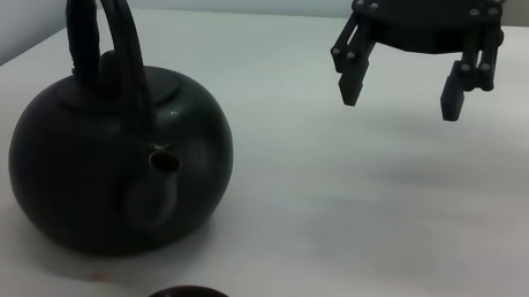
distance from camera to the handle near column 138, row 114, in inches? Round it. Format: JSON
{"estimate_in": 15}

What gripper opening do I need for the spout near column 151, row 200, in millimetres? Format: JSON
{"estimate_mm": 24}

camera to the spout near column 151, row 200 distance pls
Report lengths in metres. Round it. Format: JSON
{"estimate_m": 0.37}

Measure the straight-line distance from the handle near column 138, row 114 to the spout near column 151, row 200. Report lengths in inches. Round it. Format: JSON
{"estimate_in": 2}

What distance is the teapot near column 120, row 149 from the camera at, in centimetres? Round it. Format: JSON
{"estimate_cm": 37}

